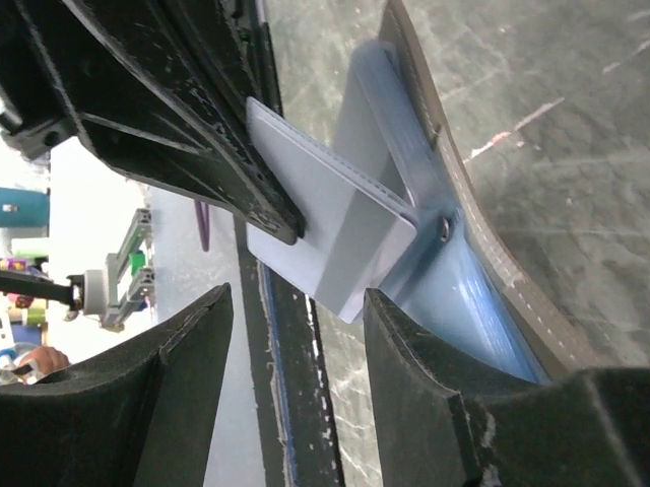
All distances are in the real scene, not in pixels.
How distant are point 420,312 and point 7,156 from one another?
3161 mm

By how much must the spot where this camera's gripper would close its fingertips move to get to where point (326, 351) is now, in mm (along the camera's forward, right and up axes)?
(184, 11, -64)

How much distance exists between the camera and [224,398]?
0.489 meters

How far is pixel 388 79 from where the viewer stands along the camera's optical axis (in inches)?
5.13

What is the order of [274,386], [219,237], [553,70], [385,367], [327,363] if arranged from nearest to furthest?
1. [385,367]
2. [553,70]
3. [327,363]
4. [274,386]
5. [219,237]

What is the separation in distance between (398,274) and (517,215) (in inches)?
4.02

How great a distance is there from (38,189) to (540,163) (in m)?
2.986

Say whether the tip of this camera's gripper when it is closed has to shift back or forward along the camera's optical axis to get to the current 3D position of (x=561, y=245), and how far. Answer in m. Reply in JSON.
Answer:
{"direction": "forward", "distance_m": 0.040}

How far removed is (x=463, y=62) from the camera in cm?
23.6

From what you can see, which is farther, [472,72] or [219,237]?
[219,237]

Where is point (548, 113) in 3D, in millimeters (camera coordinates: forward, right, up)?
(196, 99, 58)

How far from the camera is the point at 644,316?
0.536ft

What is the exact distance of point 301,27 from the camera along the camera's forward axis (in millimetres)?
383

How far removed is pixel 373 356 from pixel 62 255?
2721 mm

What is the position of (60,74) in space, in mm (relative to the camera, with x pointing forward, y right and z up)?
(125, -77, 49)

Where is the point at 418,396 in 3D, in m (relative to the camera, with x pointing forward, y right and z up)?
(0.069, 0.015, -0.024)

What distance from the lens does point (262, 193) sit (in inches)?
5.29

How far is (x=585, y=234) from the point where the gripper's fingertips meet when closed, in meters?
0.123

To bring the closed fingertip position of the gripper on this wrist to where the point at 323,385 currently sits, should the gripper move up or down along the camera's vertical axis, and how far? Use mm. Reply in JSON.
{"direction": "down", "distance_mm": 89}

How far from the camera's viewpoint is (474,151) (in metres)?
0.228

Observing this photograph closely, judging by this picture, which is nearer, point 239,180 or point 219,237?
point 239,180

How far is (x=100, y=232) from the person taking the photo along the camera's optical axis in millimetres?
2525

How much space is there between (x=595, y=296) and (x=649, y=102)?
7.5 centimetres

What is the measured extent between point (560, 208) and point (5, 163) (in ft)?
10.296

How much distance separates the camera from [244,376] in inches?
17.59

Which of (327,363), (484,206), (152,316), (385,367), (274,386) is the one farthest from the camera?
(152,316)
